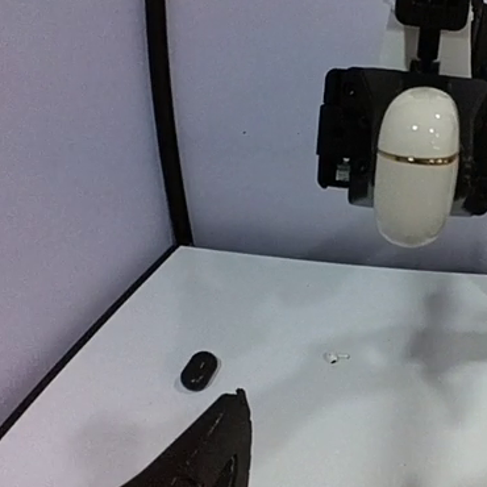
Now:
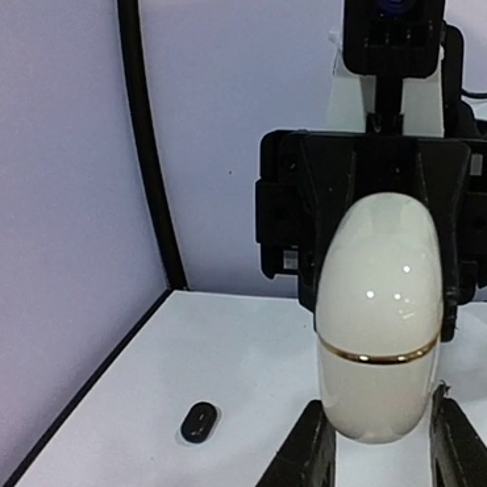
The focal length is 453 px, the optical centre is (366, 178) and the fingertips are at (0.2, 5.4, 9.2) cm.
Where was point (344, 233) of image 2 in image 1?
[395, 102]
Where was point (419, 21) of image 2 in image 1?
out of view
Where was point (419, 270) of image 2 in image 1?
[446, 120]
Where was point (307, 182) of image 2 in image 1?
[365, 98]
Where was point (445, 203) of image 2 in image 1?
[467, 113]
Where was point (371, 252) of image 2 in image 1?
[414, 108]
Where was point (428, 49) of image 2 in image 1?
[460, 8]
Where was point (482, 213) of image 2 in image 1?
out of view
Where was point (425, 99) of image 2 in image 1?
[457, 49]
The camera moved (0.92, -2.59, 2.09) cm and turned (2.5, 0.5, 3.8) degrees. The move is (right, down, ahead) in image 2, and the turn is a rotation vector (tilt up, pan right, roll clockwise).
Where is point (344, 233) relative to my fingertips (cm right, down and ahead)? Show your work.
Match in image 1: (395, 102)
Lens distortion: small
Corrected for the turn = (395, 102) rotated by (-2.5, -0.5, -3.8) degrees = (386, 121)
Disparity in y = 121 - 233 = -112 px
Pixels from centre = 121 - 178 = -57 px
Depth = (focal length * move down - pixels from centre * move ahead) / disparity = (453 * (-2.59) - (-57) * 2.09) / (-112) = (-1173.27 - (-119.13)) / (-112) = -1054.14 / (-112) = 9.4 cm
Right of the camera = (x - centre x) * depth / focal length = (344 - 366) * 9.4 / 453 = -0.5 cm
Down from the camera = (y - centre y) * depth / focal length = (233 - 178) * 9.4 / 453 = 1.1 cm
Offset = (right, down, depth) - fingertips = (-0.5, 1.1, 9.4) - (0.2, 5.4, 9.2) = (-0.7, -4.3, 0.2) cm
Between the fingers? no
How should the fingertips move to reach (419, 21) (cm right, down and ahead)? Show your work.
Match in image 1: out of view, so can't triangulate
Depth ≈ 15.7 cm
Right of the camera ≈ 1.9 cm
Down from the camera ≈ -5.7 cm
Offset = (right, down, depth) - fingertips = (1.9, -5.7, 15.7) - (0.2, 5.4, 9.2) = (1.7, -11.1, 6.5) cm
Between the fingers? no
